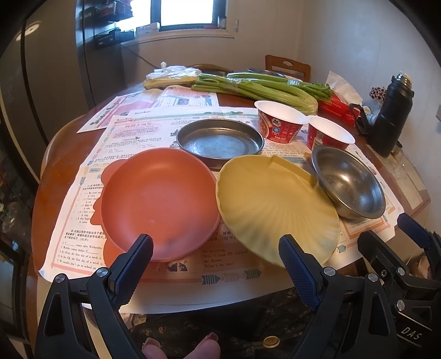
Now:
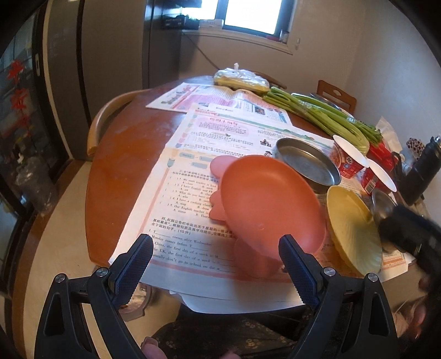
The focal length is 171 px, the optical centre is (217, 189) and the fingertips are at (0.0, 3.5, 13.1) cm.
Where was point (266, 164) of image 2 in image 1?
[155, 156]
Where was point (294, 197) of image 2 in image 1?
[187, 183]
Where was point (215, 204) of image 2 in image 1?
[96, 212]
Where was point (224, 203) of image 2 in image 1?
[103, 208]
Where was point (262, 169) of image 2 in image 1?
[150, 163]
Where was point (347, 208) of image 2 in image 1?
[276, 178]
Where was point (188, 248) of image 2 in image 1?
[85, 253]
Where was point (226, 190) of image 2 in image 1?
[111, 195]
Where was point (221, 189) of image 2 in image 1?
[103, 196]
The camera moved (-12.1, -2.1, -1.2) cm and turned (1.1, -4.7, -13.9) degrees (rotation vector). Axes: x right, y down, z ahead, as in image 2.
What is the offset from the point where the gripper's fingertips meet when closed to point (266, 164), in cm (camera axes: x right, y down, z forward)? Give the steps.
Match in image 1: (155, 156)
Lens distortion: small
With the camera's turn undone = (155, 156) rotated by (-1.1, 4.7, 13.9) degrees = (180, 148)
Disparity in x = 180 − 266 = -86 px
Pixels from centre = 180 − 217 = -37 px
Depth = (focal length × move right − pixels from centre × move ahead) / disparity = (171 × (-12.1) − (-37) × (-1.2)) / (-86) = (-2069.1 − 44.4) / (-86) = -2113.5 / (-86) = 24.6 cm
Right of the camera ≈ 7.2 cm
Down from the camera ≈ -3.7 cm
Offset = (right, down, depth) − fingertips = (7.2, -3.7, 24.6) − (0.0, 3.5, 13.1) = (7.2, -7.2, 11.5) cm
If I closed now, would that point be between the fingertips? no
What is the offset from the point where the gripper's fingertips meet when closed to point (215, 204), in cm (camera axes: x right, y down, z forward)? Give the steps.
Match in image 1: (96, 212)
Lens distortion: too large to triangulate
Depth ≈ 17.4 cm
Right of the camera = (x − centre x) × depth / focal length = (215 − 217) × 17.4 / 171 = -0.2 cm
Down from the camera = (y − centre y) × depth / focal length = (204 − 189) × 17.4 / 171 = 1.5 cm
Offset = (right, down, depth) − fingertips = (-0.2, 1.5, 17.4) − (0.0, 3.5, 13.1) = (-0.2, -2.0, 4.3) cm
If I closed now, would that point be between the fingertips? no
